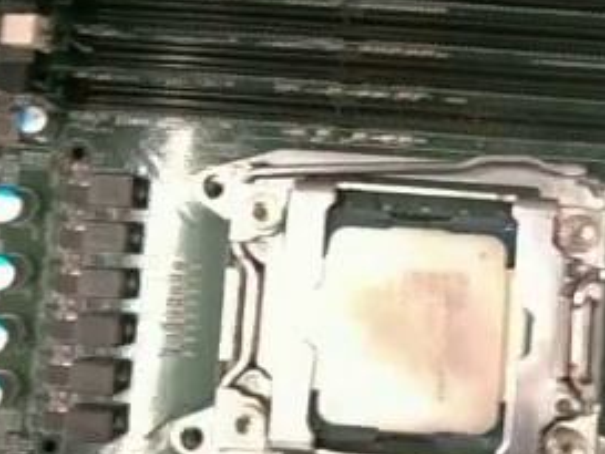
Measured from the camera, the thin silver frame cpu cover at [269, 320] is 19.4 cm away.
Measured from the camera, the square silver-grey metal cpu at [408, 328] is 18.8 cm away.
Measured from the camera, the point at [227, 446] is 19.5 cm away.
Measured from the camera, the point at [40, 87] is 19.5 cm away.
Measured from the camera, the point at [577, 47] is 19.2 cm away.
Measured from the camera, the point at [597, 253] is 18.8 cm away.
